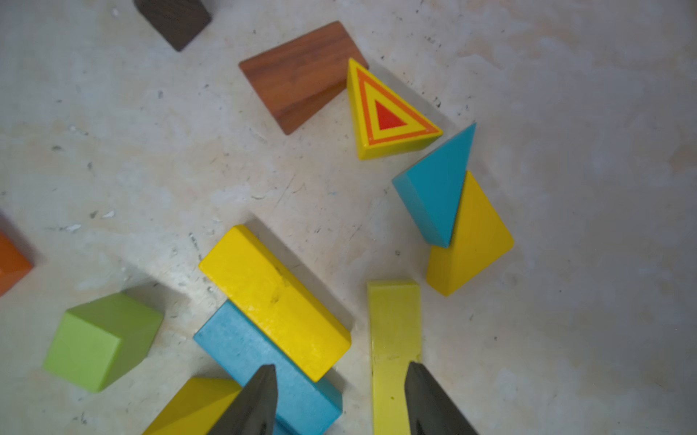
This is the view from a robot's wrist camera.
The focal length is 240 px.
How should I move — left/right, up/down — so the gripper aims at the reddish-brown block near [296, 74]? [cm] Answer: 2.5 left, then 9.9 up
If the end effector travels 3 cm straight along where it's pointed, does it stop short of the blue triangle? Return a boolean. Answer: True
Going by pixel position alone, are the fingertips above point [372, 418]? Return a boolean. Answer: True
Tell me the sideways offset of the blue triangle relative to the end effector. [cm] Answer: 4.0 right
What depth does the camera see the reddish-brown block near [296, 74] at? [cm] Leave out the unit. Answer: 12.0
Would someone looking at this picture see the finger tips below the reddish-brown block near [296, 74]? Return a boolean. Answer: True
